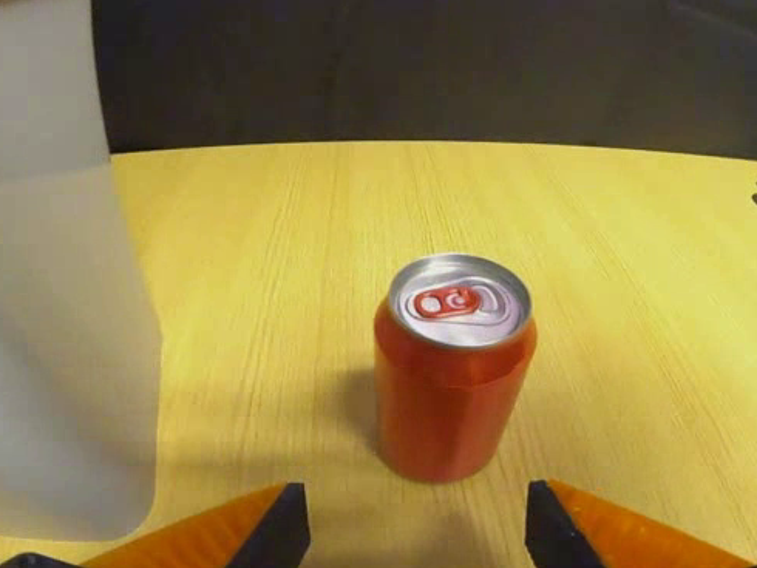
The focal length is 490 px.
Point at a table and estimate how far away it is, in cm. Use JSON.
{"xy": [748, 349], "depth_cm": 32.8}
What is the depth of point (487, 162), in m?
0.53
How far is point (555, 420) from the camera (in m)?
0.28
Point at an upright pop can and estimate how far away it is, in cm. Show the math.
Position in the image: (453, 366)
Endpoints: (376, 368), (527, 368)
Apparent size = 527 - 376 = 151 px
Actual size ≈ 6.0 cm
Distance from the camera = focal length * actual size / apparent size = 490 * 6.0 / 151 = 19.5 cm
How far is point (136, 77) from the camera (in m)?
0.42
